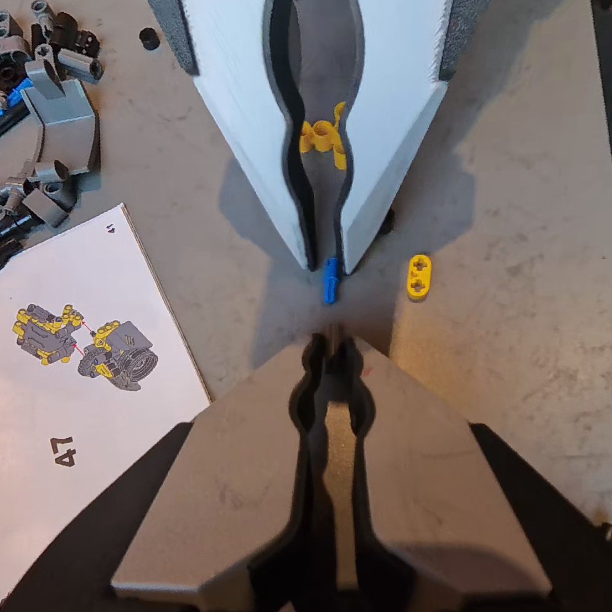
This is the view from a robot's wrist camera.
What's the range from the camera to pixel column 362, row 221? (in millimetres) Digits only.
144
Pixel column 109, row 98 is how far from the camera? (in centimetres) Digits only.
21.0
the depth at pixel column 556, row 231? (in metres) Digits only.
0.160
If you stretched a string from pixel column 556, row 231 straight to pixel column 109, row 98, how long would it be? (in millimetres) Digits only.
187
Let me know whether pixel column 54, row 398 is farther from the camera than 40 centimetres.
no
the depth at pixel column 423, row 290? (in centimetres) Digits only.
15.5
